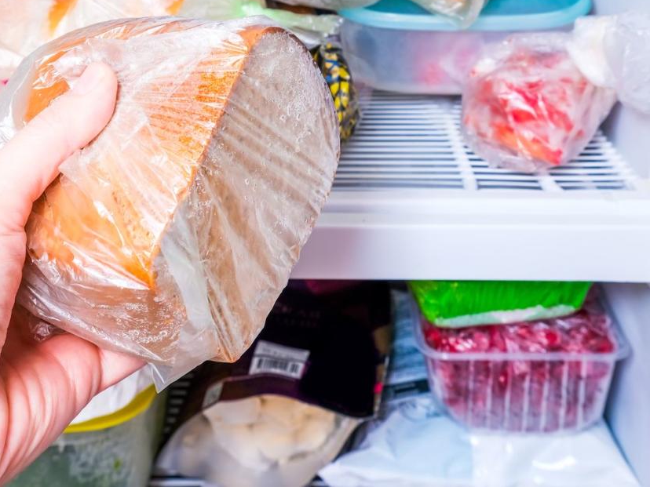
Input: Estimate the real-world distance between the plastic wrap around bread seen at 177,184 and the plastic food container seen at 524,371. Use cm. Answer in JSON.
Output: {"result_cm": 36.8}
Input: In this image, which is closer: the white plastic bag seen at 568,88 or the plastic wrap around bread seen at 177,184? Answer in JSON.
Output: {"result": "plastic wrap around bread"}
